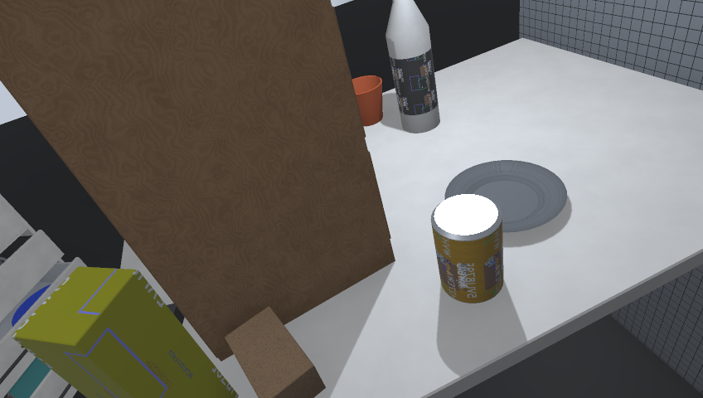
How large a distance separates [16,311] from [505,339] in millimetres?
1800

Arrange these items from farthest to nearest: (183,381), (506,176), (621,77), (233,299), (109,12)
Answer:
(621,77) → (506,176) → (233,299) → (183,381) → (109,12)

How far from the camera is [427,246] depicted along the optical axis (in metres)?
0.57

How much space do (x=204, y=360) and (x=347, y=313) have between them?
176 mm

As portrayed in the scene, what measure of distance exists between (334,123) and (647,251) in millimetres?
392

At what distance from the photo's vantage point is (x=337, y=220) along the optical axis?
0.49 meters

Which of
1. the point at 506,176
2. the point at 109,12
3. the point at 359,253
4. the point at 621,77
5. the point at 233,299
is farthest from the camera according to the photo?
the point at 621,77

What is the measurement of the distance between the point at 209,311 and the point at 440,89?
0.70 m

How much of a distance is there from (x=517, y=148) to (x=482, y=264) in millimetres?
333

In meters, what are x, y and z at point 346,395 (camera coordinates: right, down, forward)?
(-0.005, 0.205, 0.435)

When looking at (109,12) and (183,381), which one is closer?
(109,12)

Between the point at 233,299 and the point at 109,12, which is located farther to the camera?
the point at 233,299

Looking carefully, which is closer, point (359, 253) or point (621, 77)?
point (359, 253)

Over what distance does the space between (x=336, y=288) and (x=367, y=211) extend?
0.370 ft

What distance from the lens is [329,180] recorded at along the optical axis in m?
0.46

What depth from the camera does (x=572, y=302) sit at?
0.46m

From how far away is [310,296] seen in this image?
20.64 inches

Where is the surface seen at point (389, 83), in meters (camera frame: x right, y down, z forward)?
(0.253, -0.777, 2.805)

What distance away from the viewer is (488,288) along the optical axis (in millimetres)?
468

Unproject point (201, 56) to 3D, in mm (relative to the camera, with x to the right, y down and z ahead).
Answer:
(-122, -116, 341)

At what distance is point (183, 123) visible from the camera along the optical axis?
1.177 ft

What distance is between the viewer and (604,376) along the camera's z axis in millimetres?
1060

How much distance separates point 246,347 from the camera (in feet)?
1.50
